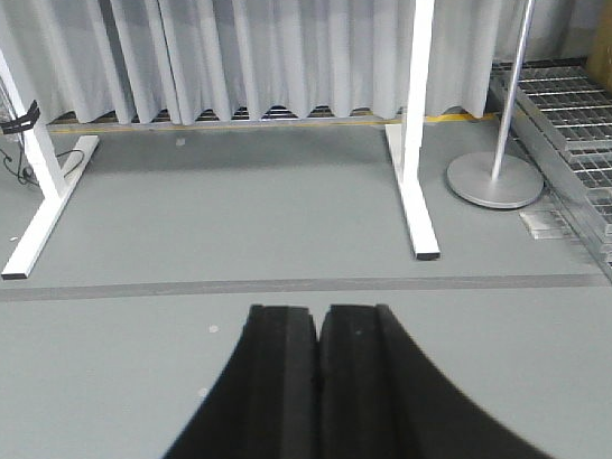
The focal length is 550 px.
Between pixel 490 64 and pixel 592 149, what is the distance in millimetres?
508

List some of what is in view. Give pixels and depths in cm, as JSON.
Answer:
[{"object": "table legs", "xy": [414, 170], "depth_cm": 162.4}]

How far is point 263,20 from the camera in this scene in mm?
1812

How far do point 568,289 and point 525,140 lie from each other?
1.996 ft

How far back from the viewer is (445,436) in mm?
81

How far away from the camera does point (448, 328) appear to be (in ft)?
4.165

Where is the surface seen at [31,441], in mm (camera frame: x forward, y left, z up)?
(1108, 524, -406)

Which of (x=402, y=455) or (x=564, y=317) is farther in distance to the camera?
(x=564, y=317)

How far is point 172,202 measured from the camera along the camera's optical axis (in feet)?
5.519

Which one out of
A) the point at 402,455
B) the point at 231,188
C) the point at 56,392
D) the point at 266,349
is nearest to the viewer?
the point at 402,455

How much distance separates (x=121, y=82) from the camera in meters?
1.900

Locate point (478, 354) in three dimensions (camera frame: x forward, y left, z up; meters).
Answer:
(1.213, -0.372, -0.270)

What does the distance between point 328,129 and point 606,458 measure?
51.70 inches

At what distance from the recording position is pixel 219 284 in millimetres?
1404

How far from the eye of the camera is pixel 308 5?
1.777 metres

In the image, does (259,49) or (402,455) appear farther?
(259,49)

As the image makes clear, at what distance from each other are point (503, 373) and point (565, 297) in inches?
11.46

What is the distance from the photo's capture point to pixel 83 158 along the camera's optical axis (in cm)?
184.2
